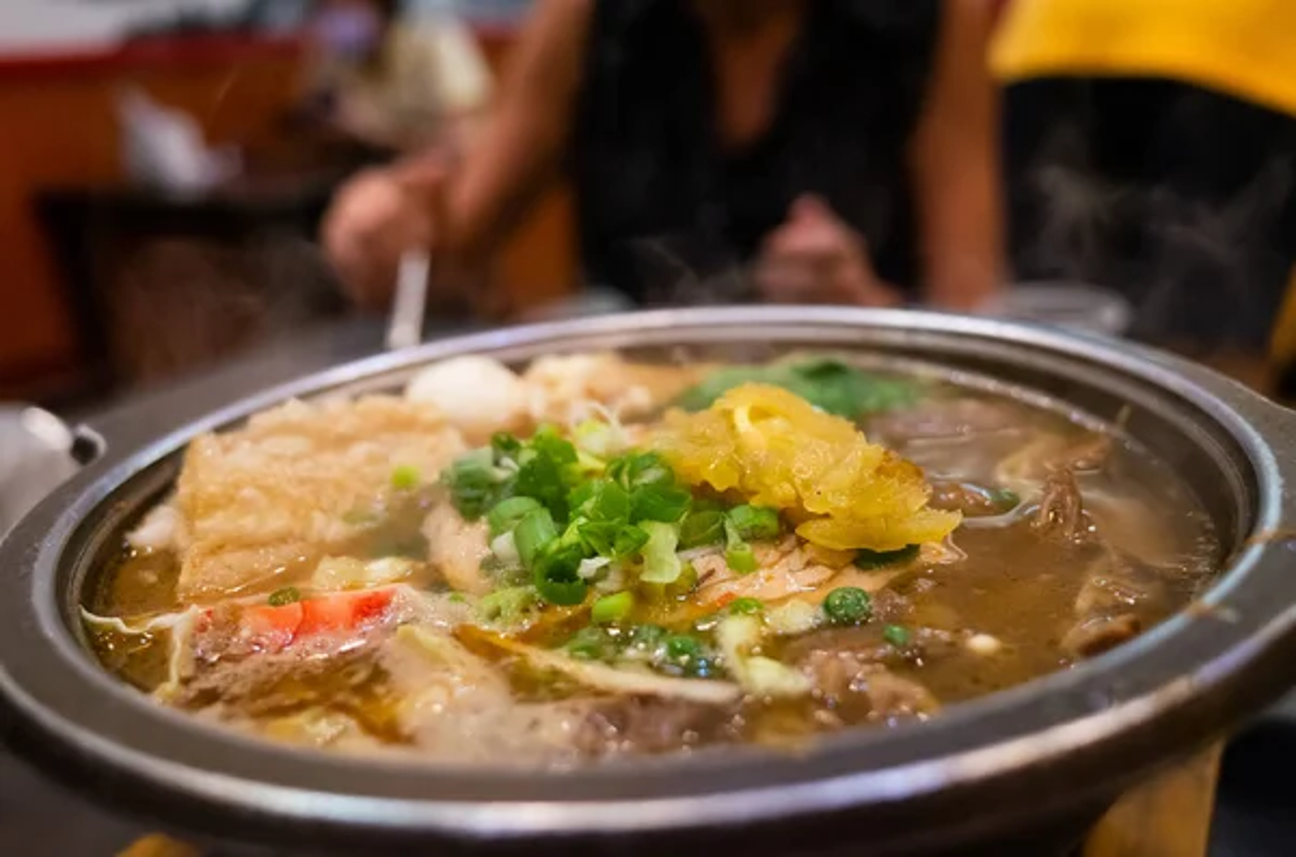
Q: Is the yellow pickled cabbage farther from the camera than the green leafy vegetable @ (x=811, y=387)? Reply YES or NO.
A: NO
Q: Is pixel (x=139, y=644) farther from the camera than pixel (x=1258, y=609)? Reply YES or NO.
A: YES
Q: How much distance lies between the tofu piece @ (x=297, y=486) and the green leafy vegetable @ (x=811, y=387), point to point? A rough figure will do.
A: Approximately 12 centimeters
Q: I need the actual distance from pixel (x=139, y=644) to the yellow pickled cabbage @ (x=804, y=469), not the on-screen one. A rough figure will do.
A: Approximately 13 centimeters
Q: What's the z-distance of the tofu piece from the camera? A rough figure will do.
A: Approximately 39 centimeters
